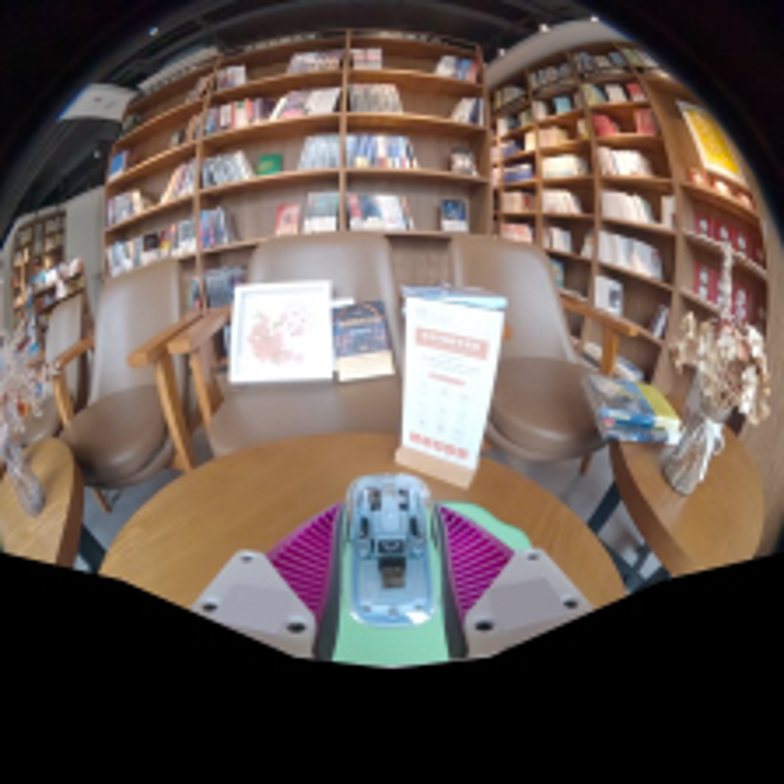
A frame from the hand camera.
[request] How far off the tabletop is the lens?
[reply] It's 11.3 inches up.
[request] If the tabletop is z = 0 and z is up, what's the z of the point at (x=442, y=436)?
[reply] Its height is 2.1 inches.
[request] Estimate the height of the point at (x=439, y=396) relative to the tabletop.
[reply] Its height is 4.2 inches.
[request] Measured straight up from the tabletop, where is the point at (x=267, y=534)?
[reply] It's 0.0 inches up.
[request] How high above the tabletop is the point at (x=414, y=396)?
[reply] It's 3.8 inches up.
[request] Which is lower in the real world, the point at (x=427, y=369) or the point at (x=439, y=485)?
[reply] The point at (x=439, y=485) is lower.
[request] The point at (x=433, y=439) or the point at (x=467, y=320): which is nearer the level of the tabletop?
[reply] The point at (x=433, y=439) is lower.
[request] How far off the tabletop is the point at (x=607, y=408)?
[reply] Its height is 1.7 inches.
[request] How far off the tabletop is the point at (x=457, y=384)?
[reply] Its height is 5.0 inches.
